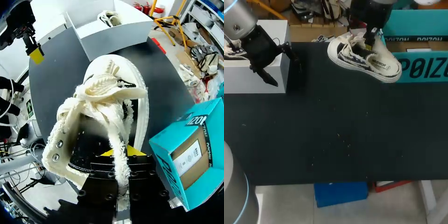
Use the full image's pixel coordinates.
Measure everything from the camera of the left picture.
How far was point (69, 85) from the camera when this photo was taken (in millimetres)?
370

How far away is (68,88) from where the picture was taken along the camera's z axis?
1.210 ft

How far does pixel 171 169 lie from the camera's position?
19.3 centimetres

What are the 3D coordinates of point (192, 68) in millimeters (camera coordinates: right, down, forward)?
(1242, -696, 1038)

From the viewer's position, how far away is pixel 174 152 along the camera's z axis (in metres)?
0.316

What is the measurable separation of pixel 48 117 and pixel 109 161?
39.4cm

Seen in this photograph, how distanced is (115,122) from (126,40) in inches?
15.39

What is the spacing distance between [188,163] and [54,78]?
2.393ft

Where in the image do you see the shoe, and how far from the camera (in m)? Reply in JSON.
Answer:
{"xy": [96, 100], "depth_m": 0.093}

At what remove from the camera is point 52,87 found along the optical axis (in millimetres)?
376

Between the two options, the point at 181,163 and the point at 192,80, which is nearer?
the point at 181,163

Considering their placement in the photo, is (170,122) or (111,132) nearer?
(111,132)

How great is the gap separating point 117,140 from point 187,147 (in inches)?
16.08

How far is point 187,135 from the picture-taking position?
0.180 metres

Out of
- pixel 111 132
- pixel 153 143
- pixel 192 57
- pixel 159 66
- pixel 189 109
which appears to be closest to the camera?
pixel 111 132

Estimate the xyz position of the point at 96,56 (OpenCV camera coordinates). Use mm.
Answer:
(-69, -229, 363)

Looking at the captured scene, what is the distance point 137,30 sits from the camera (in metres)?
0.281

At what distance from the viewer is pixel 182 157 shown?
31.0cm
